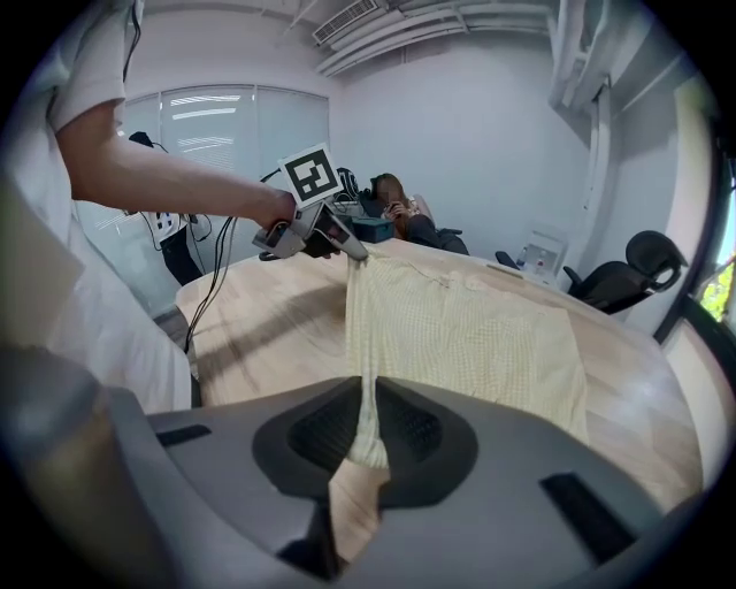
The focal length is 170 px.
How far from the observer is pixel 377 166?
200.7 centimetres

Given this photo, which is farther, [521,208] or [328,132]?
[328,132]

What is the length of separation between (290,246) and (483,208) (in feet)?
6.266

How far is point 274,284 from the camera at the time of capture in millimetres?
376

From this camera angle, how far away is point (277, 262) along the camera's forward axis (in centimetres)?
48.0

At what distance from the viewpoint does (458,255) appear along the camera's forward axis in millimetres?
545

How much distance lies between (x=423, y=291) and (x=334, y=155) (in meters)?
3.065

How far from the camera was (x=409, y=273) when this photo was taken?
399mm

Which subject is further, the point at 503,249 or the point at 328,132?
the point at 328,132

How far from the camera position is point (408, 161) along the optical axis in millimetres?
1733

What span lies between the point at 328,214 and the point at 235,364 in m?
0.251

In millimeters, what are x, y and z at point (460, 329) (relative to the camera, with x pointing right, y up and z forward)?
(139, -57, 237)

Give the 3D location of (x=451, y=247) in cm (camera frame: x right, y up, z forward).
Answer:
(53.6, 27.9, 102.9)

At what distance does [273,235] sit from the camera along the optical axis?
0.229 meters

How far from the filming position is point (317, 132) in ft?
6.600

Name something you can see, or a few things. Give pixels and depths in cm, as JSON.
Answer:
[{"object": "pale pants", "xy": [470, 333], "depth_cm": 23.2}]

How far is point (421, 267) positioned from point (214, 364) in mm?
480

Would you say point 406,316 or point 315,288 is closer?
point 406,316
